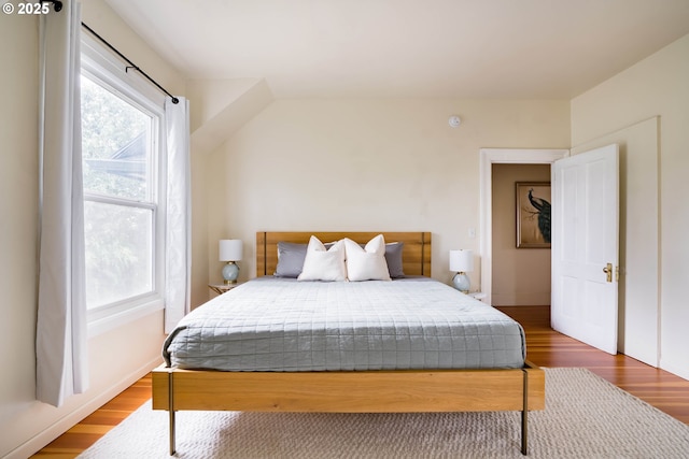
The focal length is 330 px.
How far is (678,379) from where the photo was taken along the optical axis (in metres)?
2.46

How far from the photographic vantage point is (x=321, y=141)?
12.2ft

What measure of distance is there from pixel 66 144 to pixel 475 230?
3.62m

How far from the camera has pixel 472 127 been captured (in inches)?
148

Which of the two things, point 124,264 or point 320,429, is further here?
point 124,264

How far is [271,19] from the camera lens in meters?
2.32

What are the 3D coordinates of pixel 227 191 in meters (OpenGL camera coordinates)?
(-1.33, 0.43, -3.72)

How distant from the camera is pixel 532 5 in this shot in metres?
2.15

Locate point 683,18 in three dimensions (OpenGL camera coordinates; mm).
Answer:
(2375, 1480, -2297)

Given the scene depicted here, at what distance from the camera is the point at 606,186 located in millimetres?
3053

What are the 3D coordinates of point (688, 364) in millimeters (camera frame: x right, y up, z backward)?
(2588, -1020, -2463)

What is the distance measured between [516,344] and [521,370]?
0.12 meters

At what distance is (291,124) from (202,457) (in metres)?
3.15

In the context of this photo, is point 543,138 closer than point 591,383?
No

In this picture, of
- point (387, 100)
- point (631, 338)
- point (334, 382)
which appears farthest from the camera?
point (387, 100)

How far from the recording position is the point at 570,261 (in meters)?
3.51

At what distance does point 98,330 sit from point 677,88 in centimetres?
455

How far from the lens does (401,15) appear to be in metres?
2.25

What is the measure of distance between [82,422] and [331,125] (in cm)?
326

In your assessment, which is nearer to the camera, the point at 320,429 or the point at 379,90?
the point at 320,429

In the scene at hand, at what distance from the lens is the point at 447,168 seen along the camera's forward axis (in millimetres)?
3756

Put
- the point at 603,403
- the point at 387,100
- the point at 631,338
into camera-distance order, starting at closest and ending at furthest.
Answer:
the point at 603,403 → the point at 631,338 → the point at 387,100

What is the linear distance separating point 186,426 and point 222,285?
1.71 metres
